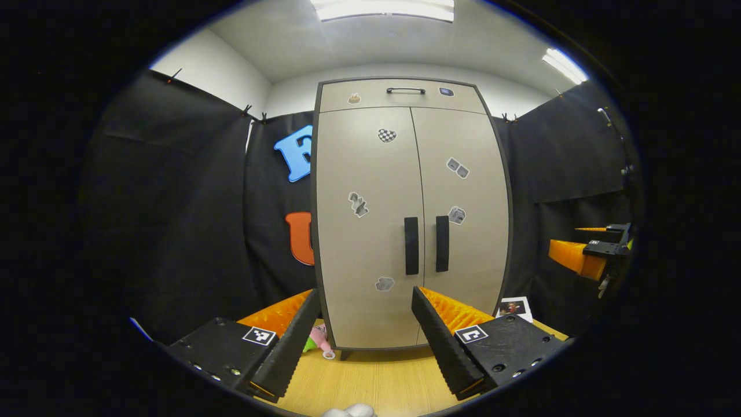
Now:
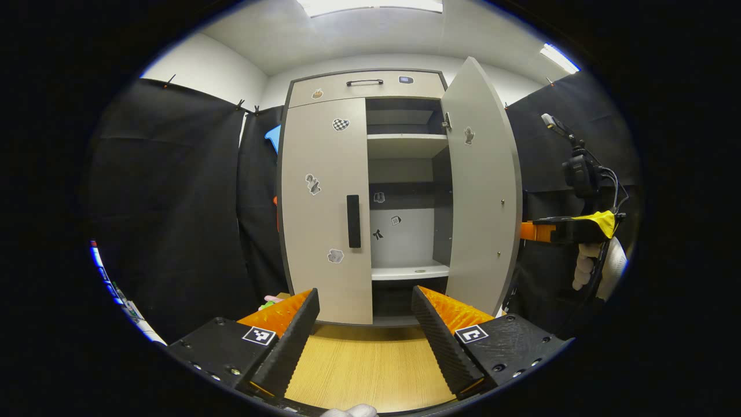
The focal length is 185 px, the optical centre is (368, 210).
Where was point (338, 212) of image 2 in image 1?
[389, 237]
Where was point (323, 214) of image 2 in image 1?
[372, 238]
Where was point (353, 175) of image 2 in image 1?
[405, 194]
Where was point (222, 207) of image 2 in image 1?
[228, 225]
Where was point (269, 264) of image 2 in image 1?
[281, 288]
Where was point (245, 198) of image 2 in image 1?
[252, 215]
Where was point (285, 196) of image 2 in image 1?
[322, 216]
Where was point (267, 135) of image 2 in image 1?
[277, 146]
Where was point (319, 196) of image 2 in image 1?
[365, 219]
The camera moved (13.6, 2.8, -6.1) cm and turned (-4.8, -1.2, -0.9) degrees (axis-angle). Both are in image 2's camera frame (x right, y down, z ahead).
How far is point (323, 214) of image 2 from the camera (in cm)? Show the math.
Same point in image 1: (372, 238)
Lens distortion: small
Without the rotation = (372, 238) rotated by (4.8, 1.2, 0.9) degrees = (376, 222)
Disparity in x = 376 - 323 = 53 px
Pixels from centre = 376 - 368 = 8 px
Depth = (focal length * move right - pixels from centre * move ahead) / disparity = (185 * 13.6 - 8 * (-6.1)) / 53 = (2516 - (-48.8)) / 53 = 2564.8 / 53 = 48.4 cm
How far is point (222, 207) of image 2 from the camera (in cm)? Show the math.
Same point in image 1: (228, 225)
Lens distortion: too large to triangulate
Depth ≈ 80.1 cm
